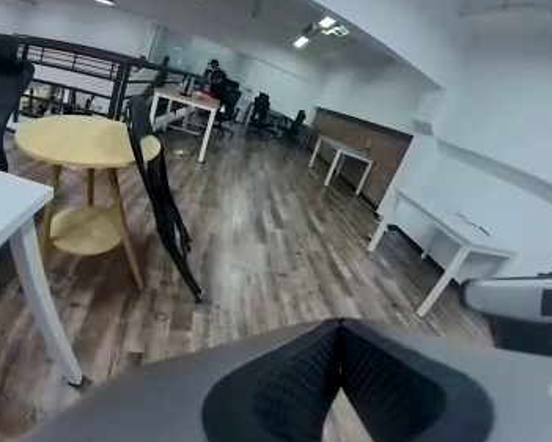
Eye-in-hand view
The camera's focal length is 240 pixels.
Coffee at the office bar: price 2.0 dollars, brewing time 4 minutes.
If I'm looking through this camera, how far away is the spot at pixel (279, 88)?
approx. 6.26 meters
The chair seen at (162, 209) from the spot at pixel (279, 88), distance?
approx. 6.49 meters
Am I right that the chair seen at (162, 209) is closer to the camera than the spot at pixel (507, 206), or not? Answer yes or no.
yes
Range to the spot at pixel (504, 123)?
approx. 1.63 meters
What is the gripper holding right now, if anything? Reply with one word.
Nothing
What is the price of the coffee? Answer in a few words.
2.0 dollars
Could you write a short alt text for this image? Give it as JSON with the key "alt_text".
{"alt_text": "Tilted view of an office with a wood-look floor, a round yellow table, white desks and black chairs"}
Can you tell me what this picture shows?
It shows a tilted view across an office space with a wood-look floor, a round light-wood table, white-legged desks along the wall, black chairs and a person in the background, with dark gripper fingers at the bottom.
